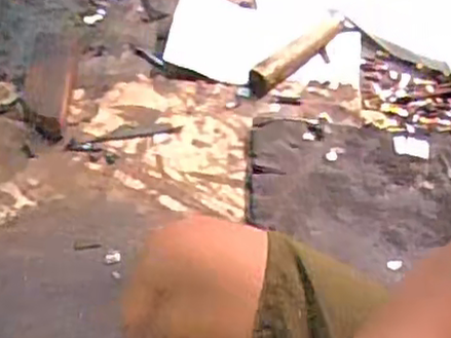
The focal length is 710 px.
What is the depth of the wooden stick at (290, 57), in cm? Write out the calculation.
Opposite edges: (249, 89), (342, 18)
Physical size ≈ 14.4 cm
Apparent size = sqrt((342 - 249)^2 + (89 - 18)^2) = 117 px
Distance from the camera = focal length * physical size / apparent size = 710 * 14.4 / 117 = 87.4 cm
